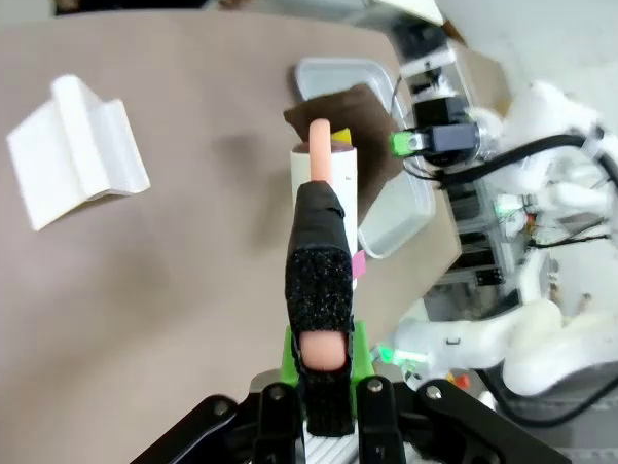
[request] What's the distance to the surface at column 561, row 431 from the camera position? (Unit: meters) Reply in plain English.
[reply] Around 2.57 m.
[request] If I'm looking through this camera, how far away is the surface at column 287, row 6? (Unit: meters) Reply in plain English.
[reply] I'd say 1.87 m.
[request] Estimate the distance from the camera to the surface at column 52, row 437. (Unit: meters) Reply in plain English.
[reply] Maybe 0.26 m.
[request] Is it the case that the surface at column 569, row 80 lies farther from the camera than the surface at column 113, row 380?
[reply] Yes
